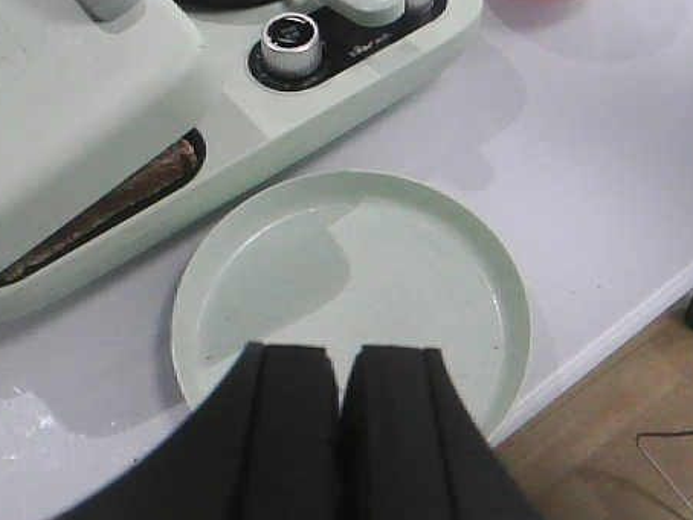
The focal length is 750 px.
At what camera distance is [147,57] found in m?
0.33

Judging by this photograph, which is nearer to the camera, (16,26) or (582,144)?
(16,26)

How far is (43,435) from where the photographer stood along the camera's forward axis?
0.38 m

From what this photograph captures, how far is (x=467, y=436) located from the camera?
9.2 cm

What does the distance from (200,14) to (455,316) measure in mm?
234

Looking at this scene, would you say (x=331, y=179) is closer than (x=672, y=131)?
Yes

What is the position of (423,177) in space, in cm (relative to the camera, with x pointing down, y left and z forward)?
(-5.0, -4.7, 45.6)

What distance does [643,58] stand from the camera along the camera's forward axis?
504 mm

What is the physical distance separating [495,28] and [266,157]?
0.22m

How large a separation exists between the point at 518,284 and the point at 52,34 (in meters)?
0.26

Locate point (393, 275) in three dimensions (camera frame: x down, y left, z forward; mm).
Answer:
(8, -26, 414)

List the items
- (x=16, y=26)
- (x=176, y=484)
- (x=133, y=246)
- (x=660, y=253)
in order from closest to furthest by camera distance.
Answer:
1. (x=176, y=484)
2. (x=16, y=26)
3. (x=133, y=246)
4. (x=660, y=253)

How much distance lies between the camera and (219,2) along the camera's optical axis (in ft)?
1.44

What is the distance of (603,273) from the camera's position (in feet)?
1.38

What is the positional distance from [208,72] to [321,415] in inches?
10.64

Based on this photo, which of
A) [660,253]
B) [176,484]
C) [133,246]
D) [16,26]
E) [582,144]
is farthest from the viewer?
[582,144]

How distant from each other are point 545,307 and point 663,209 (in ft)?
0.33

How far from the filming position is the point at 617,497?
3.721ft

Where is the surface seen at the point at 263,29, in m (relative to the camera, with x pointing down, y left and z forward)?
(-0.127, 0.046, 0.407)

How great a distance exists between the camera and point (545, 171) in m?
0.46

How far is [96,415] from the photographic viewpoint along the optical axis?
382 mm

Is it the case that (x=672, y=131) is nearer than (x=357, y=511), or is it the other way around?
(x=357, y=511)

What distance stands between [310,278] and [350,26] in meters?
0.15
